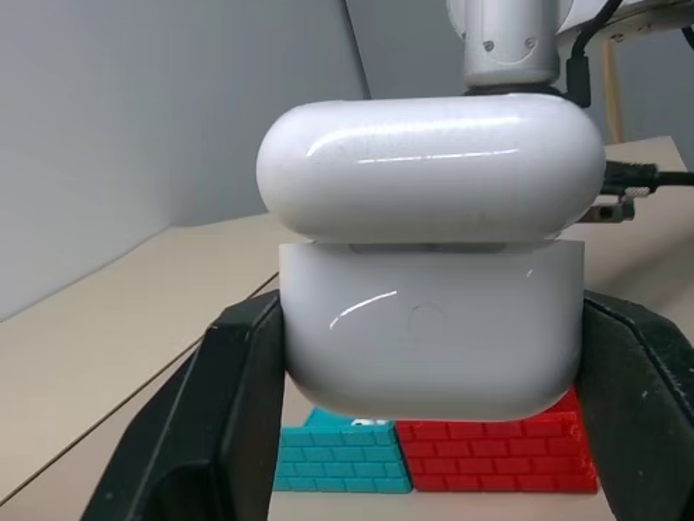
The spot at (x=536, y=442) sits 7.6 inches from the camera.
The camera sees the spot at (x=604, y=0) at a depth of 9.2 inches.
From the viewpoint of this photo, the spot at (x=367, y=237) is 3.2 inches away.
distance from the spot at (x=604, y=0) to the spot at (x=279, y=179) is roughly 8.7 inches
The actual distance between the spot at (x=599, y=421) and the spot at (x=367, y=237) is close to 1.7 inches.
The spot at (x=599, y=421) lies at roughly 3.2 inches from the camera.
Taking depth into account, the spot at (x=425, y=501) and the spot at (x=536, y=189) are 6.9 inches apart.
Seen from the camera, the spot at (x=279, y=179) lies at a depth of 3.1 inches.
